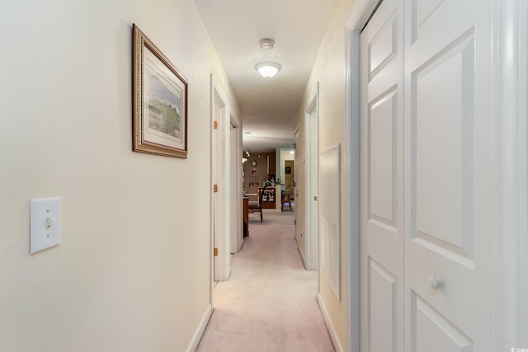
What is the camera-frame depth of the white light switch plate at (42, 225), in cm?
65.9
